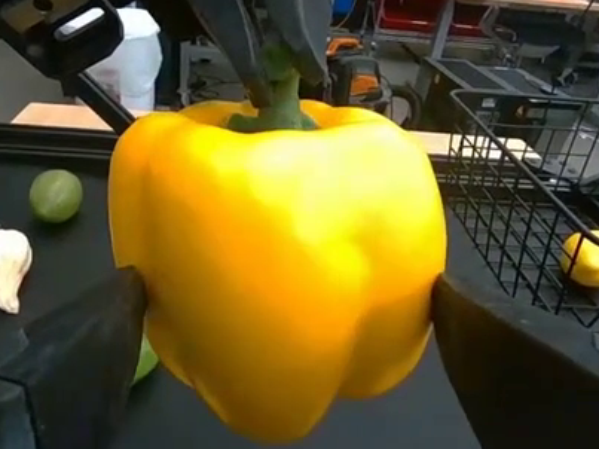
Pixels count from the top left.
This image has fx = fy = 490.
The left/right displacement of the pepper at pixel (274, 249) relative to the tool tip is 0.6 cm to the left.
